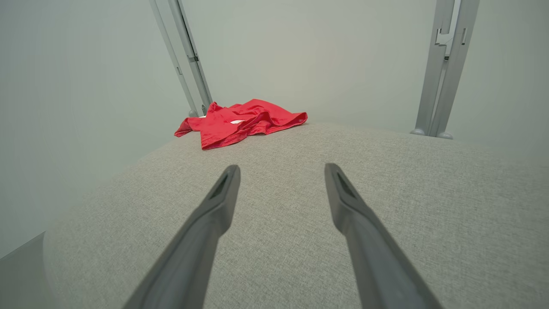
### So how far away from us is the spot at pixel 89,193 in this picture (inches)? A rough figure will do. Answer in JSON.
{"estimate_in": 16}

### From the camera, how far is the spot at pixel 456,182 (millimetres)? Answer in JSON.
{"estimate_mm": 244}

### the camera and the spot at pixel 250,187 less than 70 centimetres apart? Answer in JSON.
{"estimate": true}

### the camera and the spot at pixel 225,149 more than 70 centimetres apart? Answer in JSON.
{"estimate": false}

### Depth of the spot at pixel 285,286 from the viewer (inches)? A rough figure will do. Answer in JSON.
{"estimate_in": 7}

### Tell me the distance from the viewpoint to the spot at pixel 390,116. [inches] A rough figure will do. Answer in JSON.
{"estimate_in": 26}

